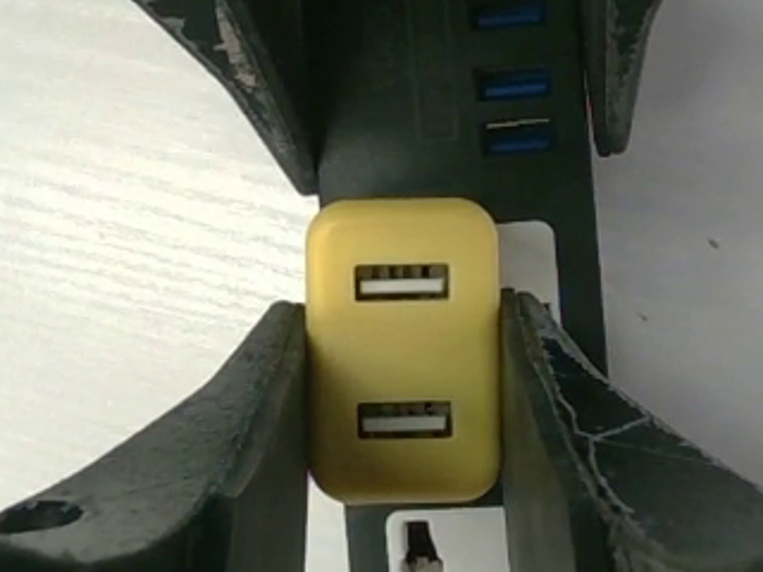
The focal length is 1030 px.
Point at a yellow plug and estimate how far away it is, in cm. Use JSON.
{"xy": [404, 253], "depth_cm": 13.5}
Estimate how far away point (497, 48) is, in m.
0.179
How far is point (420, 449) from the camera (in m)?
0.135
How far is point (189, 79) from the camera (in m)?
0.223
